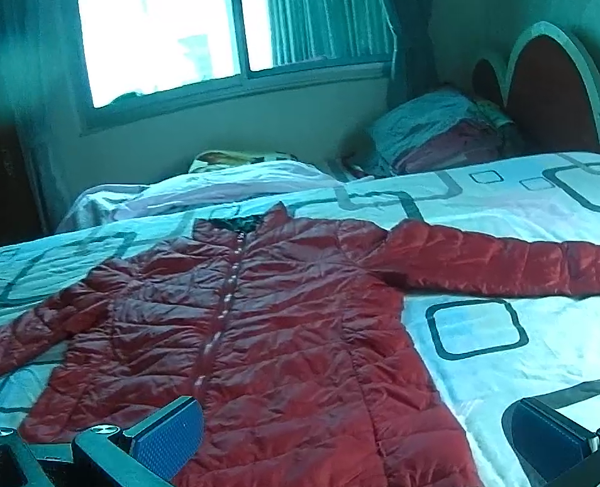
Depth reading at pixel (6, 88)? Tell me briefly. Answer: Pixel (6, 88) lies at roughly 181.0 cm from the camera.
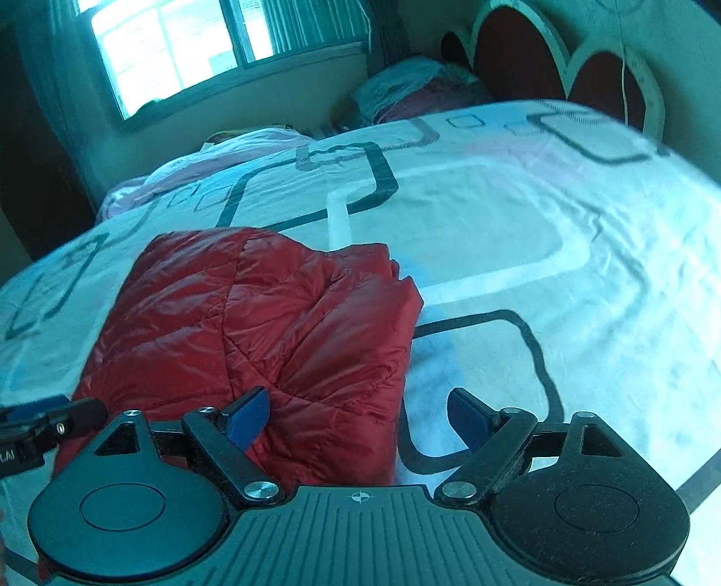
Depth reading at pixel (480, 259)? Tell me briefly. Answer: Pixel (480, 259) lies at roughly 28.4 cm from the camera.
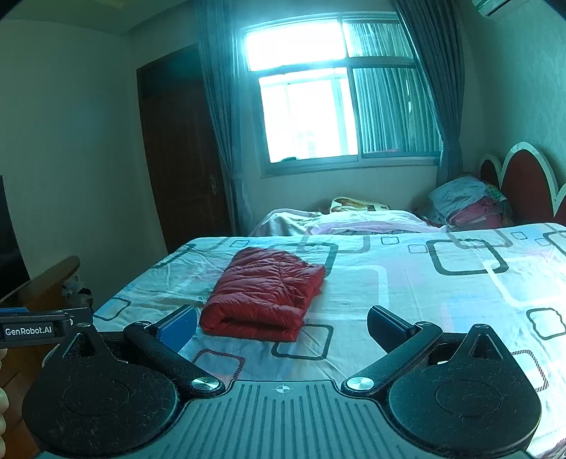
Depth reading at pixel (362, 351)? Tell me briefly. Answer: Pixel (362, 351) lies at roughly 44.2 cm from the camera.
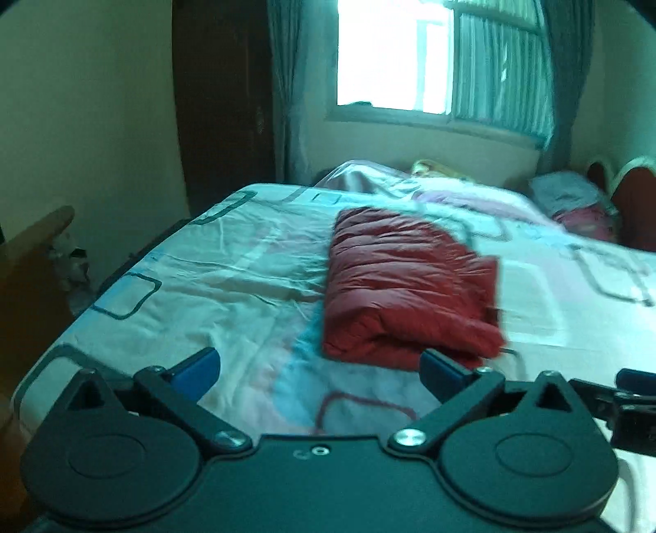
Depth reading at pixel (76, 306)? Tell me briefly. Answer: Pixel (76, 306) lies at roughly 116.4 cm from the camera.
